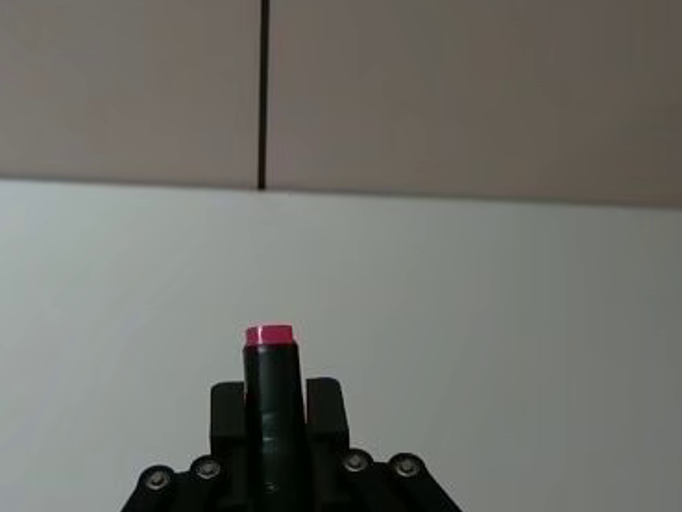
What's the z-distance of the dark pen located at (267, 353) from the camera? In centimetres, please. 15.8cm
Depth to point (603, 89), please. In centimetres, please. 37.5cm
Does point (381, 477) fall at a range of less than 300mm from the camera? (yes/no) Yes
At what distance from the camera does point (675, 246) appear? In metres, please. 0.422m
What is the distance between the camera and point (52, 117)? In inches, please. 14.8in
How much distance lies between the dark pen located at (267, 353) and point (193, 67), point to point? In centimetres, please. 23.7cm
